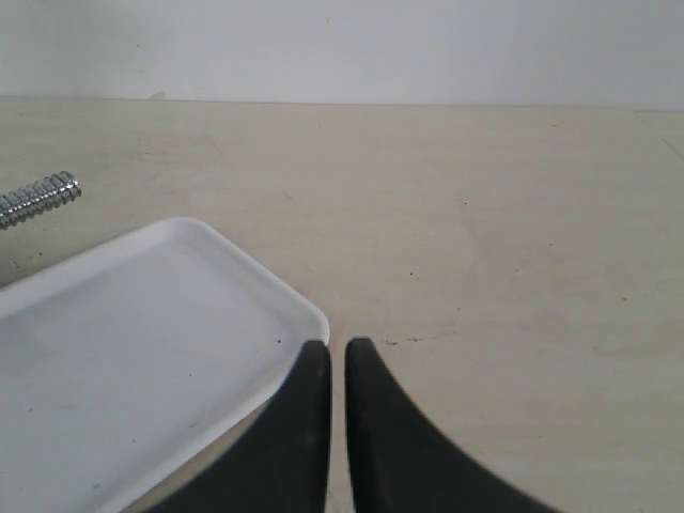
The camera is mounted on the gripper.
Q: For this image, determine the depth of the spot at pixel <239, 253>. In mm, please. Use a full sentence.
A: The spot at pixel <239, 253> lies at roughly 420 mm from the camera.
Q: How far apart, point to point, are the spot at pixel <203, 44> and the spot at pixel <71, 482>, in mm? Use a full sentence.
A: Going straight from the spot at pixel <203, 44> to the spot at pixel <71, 482> covers 523 mm.
Q: Can you tell me whether the spot at pixel <307, 366> or the spot at pixel <622, 367> is closer to the camera? Use a full sentence.
A: Of the spot at pixel <307, 366> and the spot at pixel <622, 367>, the camera is closer to the spot at pixel <307, 366>.
Q: Would the spot at pixel <71, 482> be farther from the viewpoint than the spot at pixel <556, 51>?
A: no
Q: Estimate the camera's range to the spot at pixel <203, 44>. In mm, please. Use a full sentence.
A: The distance from the camera to the spot at pixel <203, 44> comes out to 653 mm.
Q: How far from the camera would you say the spot at pixel <18, 206> is, in mm? Use a full sentence.
A: In this image, the depth of the spot at pixel <18, 206> is roughly 374 mm.
